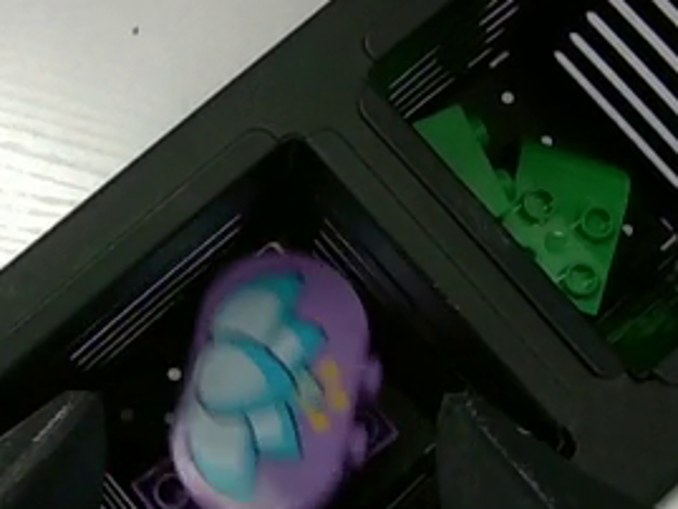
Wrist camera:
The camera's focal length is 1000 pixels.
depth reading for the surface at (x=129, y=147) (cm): 31
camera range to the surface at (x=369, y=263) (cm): 20
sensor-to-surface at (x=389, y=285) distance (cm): 20
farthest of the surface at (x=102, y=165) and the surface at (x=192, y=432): surface at (x=102, y=165)
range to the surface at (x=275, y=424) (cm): 22
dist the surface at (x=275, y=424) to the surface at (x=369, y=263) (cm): 4
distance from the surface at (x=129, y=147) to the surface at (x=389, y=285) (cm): 14
